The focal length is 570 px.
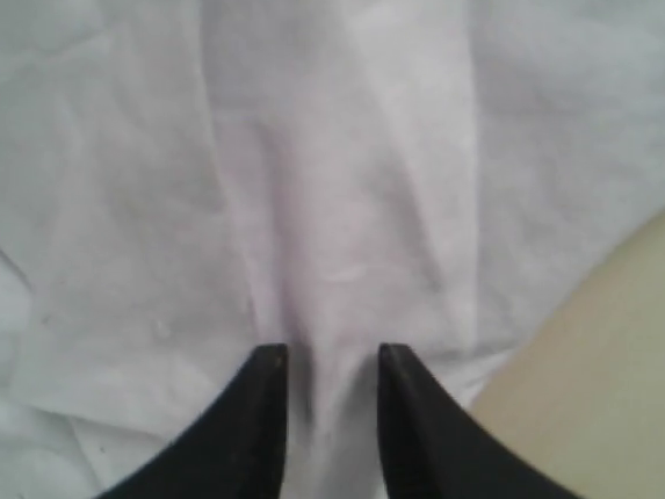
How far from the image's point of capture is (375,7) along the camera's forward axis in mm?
100

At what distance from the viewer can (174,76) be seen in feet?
0.357

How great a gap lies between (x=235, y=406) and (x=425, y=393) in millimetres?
31

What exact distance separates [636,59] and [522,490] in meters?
0.073

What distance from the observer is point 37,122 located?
0.394 ft

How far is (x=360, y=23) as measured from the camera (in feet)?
0.329

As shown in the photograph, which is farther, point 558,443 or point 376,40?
point 558,443

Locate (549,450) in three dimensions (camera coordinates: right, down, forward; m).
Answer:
(0.057, 0.052, 0.152)

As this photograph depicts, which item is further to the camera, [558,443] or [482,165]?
[558,443]

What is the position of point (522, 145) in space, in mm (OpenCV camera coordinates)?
(36, -20, 108)

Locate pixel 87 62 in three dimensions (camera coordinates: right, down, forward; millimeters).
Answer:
(-49, -37, 113)

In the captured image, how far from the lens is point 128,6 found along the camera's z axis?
106mm

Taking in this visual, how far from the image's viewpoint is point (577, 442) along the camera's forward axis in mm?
150

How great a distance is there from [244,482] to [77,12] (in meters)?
0.090

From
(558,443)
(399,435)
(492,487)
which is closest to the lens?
(492,487)

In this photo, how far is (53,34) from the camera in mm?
111

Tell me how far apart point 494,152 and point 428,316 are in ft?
0.122

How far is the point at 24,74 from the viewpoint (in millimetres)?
117

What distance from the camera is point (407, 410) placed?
91mm

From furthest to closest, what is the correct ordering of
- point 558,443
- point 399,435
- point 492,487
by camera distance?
point 558,443 > point 399,435 > point 492,487
